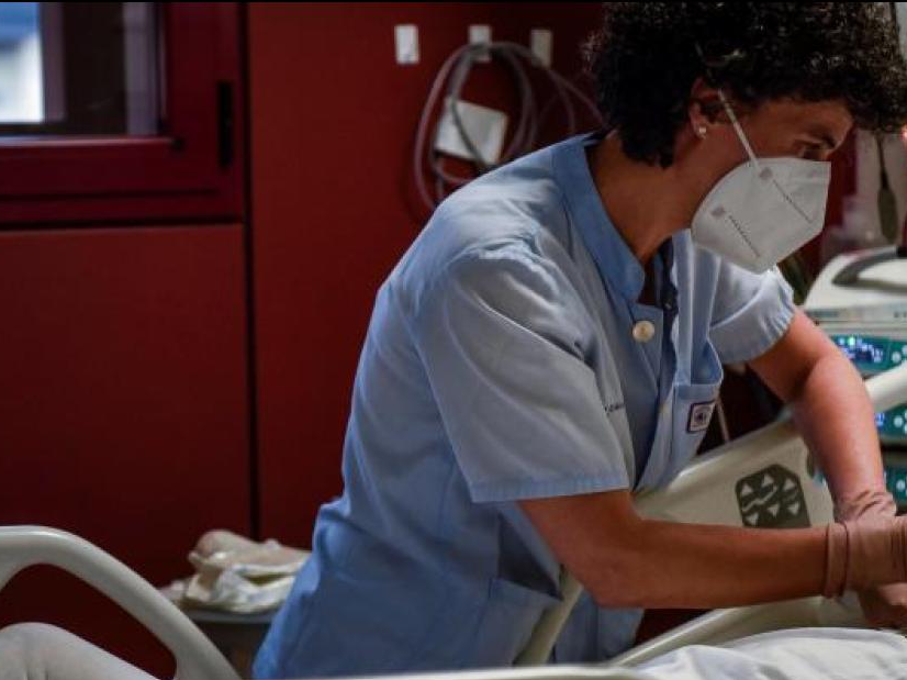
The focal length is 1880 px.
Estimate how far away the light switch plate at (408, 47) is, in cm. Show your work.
Opposite edges: (406, 23), (407, 65)
Physical size ≈ 8.6 cm
Size in pixels = √((407 - 406)² + (65 - 23)²) = 42 px
Depth = focal length · physical size / size in pixels = 1880 · 8.6 / 42 = 385.0 cm
